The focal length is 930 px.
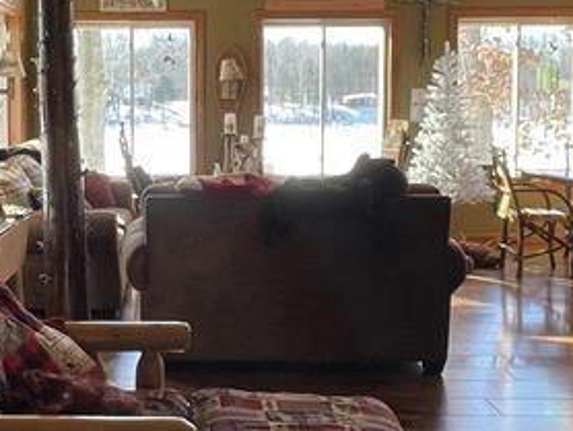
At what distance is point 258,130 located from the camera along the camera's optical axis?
9.33m

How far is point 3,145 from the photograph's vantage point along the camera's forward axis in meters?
7.34

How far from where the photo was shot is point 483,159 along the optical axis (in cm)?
944

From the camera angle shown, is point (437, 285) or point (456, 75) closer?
point (437, 285)

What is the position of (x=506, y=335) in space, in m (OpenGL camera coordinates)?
(1.16, -0.63, -5.29)

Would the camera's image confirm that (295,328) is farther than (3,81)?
No

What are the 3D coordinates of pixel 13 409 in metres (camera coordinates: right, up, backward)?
(-0.63, -0.45, -2.11)

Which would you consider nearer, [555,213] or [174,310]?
[174,310]

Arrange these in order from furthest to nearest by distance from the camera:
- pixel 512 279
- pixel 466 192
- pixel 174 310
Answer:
pixel 466 192, pixel 512 279, pixel 174 310

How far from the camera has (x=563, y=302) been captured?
20.5ft

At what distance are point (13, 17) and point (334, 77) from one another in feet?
10.7

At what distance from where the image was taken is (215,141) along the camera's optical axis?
30.8 feet

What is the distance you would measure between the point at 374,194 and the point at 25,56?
5.59m

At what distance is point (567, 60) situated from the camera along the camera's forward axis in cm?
962

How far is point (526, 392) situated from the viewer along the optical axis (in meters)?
4.22

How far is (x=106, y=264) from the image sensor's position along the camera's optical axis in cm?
512

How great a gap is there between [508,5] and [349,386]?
6.15 m

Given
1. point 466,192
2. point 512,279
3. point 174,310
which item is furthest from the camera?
point 466,192

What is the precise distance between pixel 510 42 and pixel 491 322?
15.5 ft

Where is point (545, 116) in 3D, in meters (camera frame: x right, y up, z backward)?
(2.54, 1.00, -9.69)

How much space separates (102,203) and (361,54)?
405 cm

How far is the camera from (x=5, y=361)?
220cm

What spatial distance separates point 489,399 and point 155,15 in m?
6.12
